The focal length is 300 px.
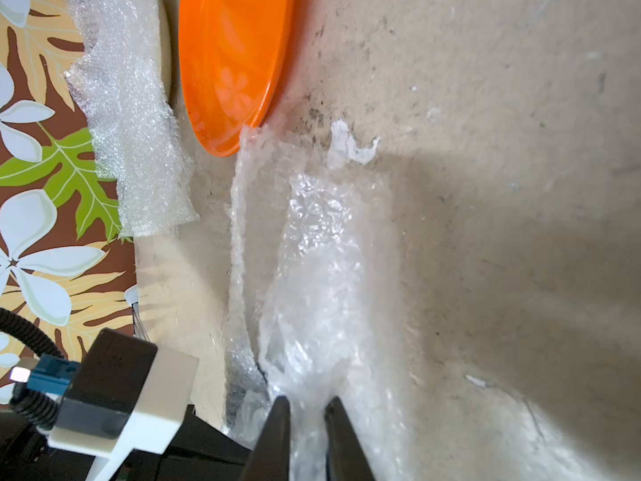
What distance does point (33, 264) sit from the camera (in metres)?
0.534

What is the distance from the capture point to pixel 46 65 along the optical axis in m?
0.481

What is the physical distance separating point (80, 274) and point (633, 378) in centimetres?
77.2

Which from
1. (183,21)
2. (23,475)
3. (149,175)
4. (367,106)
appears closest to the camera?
(367,106)

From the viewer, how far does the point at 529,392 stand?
0.309 ft

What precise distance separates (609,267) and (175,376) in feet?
0.513

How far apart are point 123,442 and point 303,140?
0.155m

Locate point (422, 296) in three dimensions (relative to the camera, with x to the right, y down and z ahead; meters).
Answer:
(0.039, 0.020, 0.118)

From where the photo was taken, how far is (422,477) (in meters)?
0.125

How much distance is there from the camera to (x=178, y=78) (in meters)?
0.298

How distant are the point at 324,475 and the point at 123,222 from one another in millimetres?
606

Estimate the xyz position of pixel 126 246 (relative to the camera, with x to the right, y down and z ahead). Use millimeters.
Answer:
(-431, 13, 636)

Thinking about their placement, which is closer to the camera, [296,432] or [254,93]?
[296,432]

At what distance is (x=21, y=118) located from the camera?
0.476 m

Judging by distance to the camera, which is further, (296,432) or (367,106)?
(367,106)

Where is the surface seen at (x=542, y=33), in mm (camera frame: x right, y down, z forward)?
(59, -52, 84)

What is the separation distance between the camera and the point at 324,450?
87 millimetres

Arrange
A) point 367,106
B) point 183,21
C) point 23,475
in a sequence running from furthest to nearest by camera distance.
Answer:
point 183,21 > point 23,475 > point 367,106

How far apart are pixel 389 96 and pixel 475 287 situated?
2.92 inches

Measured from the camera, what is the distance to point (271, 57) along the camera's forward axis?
0.526ft

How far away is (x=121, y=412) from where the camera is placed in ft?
0.370

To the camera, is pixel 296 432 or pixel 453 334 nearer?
pixel 296 432

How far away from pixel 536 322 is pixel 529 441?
0.036m
